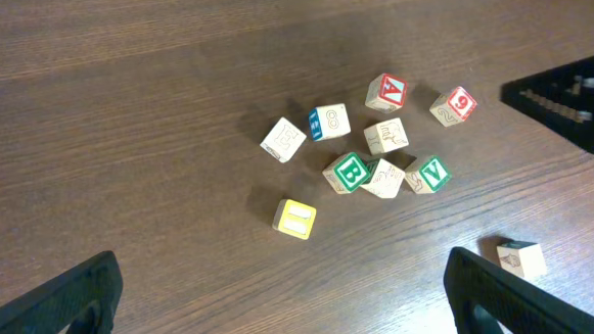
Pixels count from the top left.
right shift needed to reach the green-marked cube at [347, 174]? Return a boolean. True
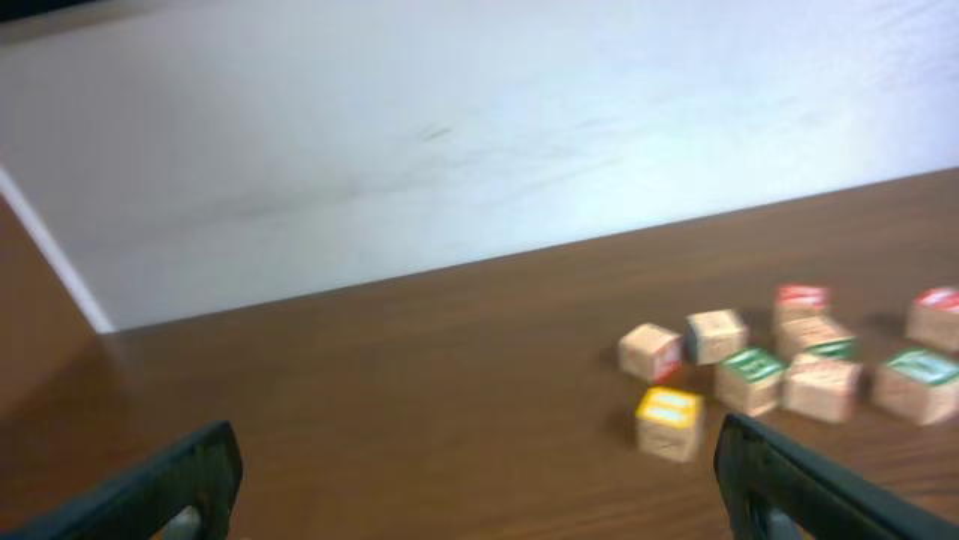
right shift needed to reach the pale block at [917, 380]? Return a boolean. True
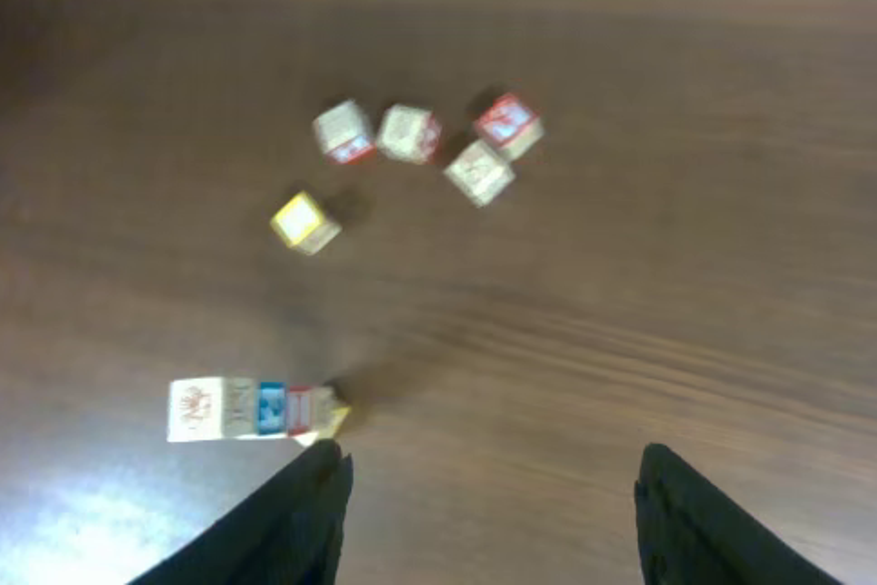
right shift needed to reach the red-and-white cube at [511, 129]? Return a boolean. True
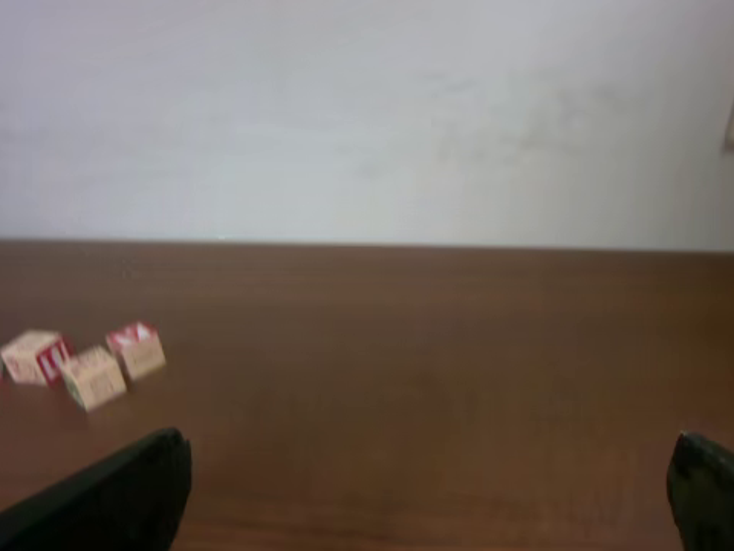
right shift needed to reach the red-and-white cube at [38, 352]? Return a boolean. False
